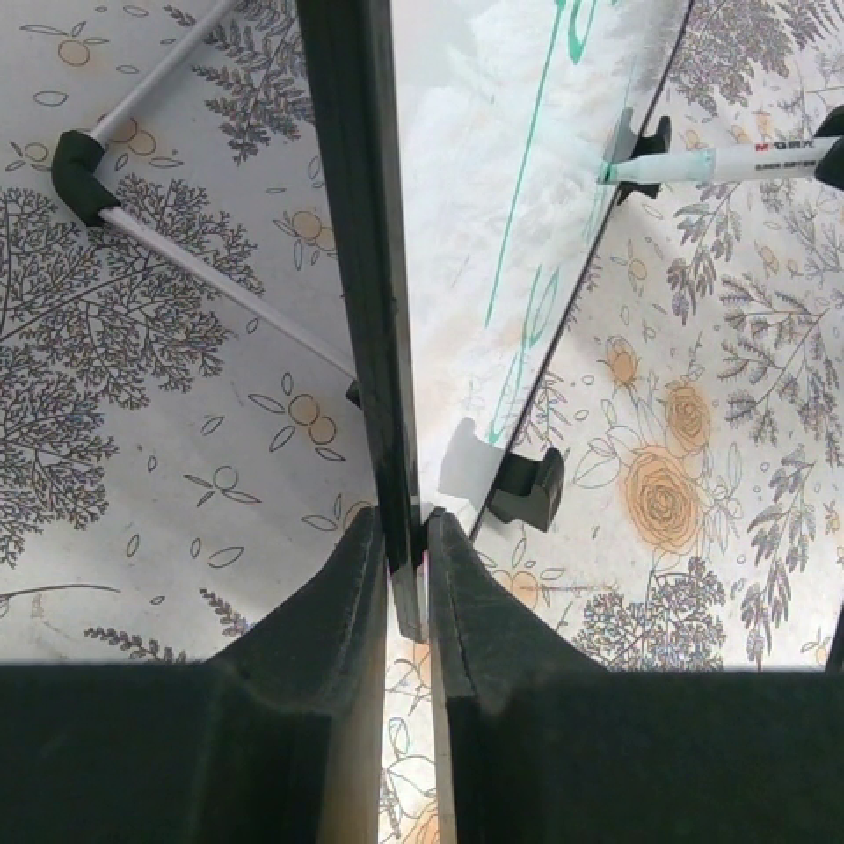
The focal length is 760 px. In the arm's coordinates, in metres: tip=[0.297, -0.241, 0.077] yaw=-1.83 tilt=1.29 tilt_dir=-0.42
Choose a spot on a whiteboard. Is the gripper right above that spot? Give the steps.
Whiteboard: at (498, 65)
Going straight down, the gripper lands at: (290, 577)
Gap right in the image ≈ -0.029 m, ignoring height (the point only appears right of the landing spot because of the viewpoint)
Gap up in the image ≈ 0.038 m
Image right, in the arm's axes = (cos(yaw), sin(yaw)) = (cos(-1.83), sin(-1.83)) = (-0.256, -0.967)
Image up, in the arm's axes = (-sin(yaw), cos(yaw)) = (0.967, -0.256)
Move = gap right × image right + gap up × image up = -0.029 × (-0.256, -0.967) + 0.038 × (0.967, -0.256) = (0.044, 0.018) m
New position = tip + move = (0.297, -0.241) + (0.044, 0.018) = (0.341, -0.223) m
Length of the move = √(0.044² + 0.018²) = 0.048 m
Lined up (within 0.02 m)? 0.048 ≥ 0.02, so no
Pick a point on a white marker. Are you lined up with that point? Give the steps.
White marker: at (783, 159)
Going straight down, the gripper lands at: (290, 577)
Gap right in the image ≈ 0.095 m
Gap up in the image ≈ 0.106 m
Image right, in the arm's axes = (cos(yaw), sin(yaw)) = (cos(-1.83), sin(-1.83)) = (-0.256, -0.967)
Image up, in the arm's axes = (-sin(yaw), cos(yaw)) = (0.967, -0.256)
Move = gap right × image right + gap up × image up = 0.095 × (-0.256, -0.967) + 0.106 × (0.967, -0.256) = (0.078, -0.119) m
New position = tip + move = (0.297, -0.241) + (0.078, -0.119) = (0.375, -0.360) m
Length of the move = √(0.078² + (-0.119)²) = 0.142 m
Lined up (within 0.02 m)? 0.142 ≥ 0.02, so no
